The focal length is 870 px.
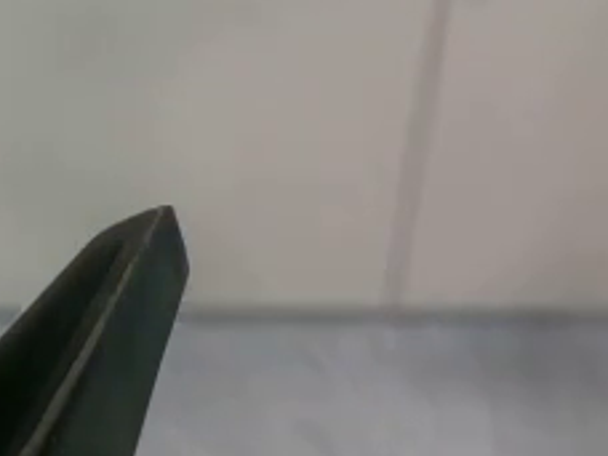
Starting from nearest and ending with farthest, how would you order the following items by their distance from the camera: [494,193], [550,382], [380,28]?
[380,28], [494,193], [550,382]

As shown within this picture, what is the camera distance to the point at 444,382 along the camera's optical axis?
1010 mm

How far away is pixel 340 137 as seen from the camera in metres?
0.74

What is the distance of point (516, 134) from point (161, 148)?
11.68 inches

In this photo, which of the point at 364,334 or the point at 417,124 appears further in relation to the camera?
the point at 364,334

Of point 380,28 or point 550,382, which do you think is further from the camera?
point 550,382

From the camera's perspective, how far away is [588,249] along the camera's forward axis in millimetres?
852

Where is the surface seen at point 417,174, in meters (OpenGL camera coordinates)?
(0.101, 0.047, -0.771)

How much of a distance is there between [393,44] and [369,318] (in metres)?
0.47

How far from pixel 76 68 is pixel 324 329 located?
1.573 ft

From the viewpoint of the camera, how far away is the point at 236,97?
0.70m

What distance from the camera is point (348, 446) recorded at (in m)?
0.96

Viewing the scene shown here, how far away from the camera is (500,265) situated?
2.871 feet

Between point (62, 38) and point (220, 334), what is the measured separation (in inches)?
18.46

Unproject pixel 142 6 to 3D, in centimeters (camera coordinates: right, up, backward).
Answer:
(-11.1, 15.5, -64.1)

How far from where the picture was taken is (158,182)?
782mm

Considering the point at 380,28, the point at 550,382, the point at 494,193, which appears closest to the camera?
the point at 380,28

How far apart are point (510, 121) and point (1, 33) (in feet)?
1.28

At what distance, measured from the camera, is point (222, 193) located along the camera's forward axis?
792 millimetres

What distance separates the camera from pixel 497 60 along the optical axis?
0.67 m

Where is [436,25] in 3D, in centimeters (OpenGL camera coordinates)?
(9.8, 15.0, -64.3)

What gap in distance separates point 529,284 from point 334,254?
0.21 meters
